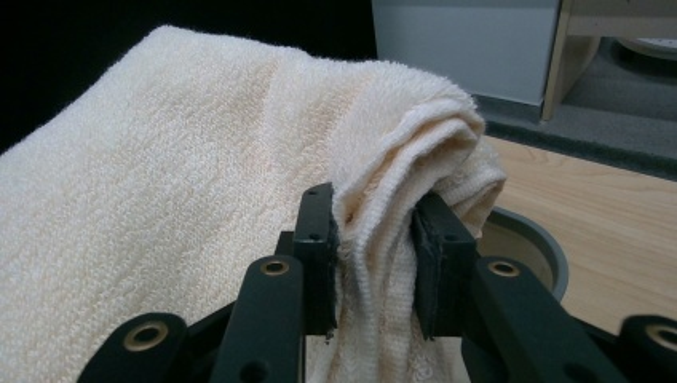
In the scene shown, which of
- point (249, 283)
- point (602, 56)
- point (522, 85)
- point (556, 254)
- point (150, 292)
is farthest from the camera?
point (602, 56)

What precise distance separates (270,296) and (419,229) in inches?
1.56

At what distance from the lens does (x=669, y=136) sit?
1091 mm

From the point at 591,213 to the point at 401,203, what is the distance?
0.293 metres

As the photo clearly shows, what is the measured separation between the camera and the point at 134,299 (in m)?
0.086

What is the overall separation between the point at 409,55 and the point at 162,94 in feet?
4.628

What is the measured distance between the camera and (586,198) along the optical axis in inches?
12.06

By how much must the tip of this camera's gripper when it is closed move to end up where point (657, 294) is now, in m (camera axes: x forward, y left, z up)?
(0.124, -0.210, -0.064)

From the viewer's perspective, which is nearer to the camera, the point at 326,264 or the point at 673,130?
the point at 326,264

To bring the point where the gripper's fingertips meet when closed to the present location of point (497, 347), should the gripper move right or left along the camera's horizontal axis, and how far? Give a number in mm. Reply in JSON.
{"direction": "right", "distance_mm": 18}

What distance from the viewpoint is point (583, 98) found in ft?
4.364

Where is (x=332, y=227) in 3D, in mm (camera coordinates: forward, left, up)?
(81, 1, -8)

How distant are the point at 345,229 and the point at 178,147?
5.4 cm

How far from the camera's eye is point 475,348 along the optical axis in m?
0.070

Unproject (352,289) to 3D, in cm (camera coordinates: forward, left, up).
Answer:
(8.1, -0.3, -2.3)

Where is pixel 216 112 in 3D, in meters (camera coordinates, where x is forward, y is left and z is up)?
(0.105, 0.037, 0.024)

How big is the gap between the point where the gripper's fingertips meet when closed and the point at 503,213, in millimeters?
130

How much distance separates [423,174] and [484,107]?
1.446 metres

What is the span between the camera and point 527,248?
0.658 ft

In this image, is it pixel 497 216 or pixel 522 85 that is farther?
pixel 522 85

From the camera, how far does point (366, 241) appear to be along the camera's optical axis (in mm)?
79

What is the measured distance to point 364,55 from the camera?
1.264m

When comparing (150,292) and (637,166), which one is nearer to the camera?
(150,292)

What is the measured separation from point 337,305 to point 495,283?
3.7cm

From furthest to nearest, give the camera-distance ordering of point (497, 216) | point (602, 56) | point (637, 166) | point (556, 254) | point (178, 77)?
point (602, 56)
point (637, 166)
point (497, 216)
point (556, 254)
point (178, 77)

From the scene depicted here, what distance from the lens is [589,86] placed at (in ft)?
4.489

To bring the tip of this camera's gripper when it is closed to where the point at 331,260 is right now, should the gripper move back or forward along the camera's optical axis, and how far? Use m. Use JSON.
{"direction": "back", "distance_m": 0.035}
